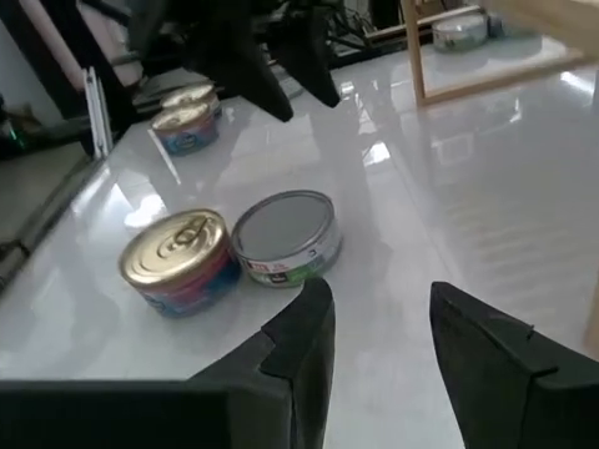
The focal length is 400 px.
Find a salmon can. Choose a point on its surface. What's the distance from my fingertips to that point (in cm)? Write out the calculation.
Where the fingertips would meet: at (386, 296), depth ≈ 10.9 cm
Salmon can: at (184, 125), depth ≈ 53.2 cm
Forward = object depth - fingertip depth = 53.2 - 10.9 = 42.3 cm
Right of the fingertips ≈ -22.7 cm
Down from the fingertips ≈ -15.4 cm
Straight-line distance = sqrt(forward^2 + right^2 + down^2) = sqrt(42.3^2 + (-22.7)^2 + (-15.4)^2) = 50.4 cm
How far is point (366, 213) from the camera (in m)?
0.361
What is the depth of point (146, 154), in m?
0.593
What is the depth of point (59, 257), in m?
0.422
